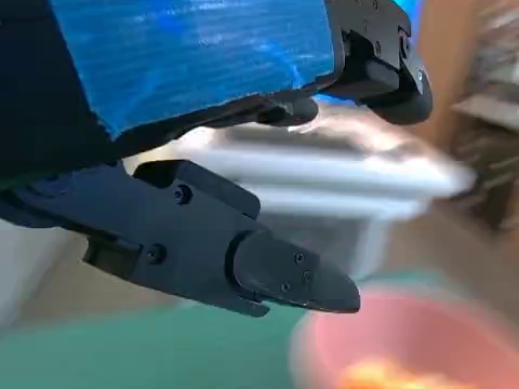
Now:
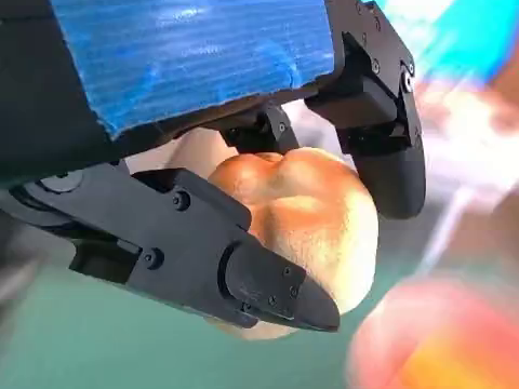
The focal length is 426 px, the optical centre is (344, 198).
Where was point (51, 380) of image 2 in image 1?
out of view
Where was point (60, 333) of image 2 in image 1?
out of view
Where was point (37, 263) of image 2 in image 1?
out of view
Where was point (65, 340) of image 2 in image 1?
out of view
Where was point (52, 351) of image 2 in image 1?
out of view
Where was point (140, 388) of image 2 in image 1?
out of view
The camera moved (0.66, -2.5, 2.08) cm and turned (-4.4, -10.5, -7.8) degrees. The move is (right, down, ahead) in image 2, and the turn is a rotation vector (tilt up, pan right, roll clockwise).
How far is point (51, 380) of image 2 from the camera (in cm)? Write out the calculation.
Same point in image 1: out of view, so can't triangulate
Depth ≈ 30.7 cm
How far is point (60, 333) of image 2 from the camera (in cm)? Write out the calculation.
Same point in image 1: out of view, so can't triangulate
Depth ≈ 34.1 cm
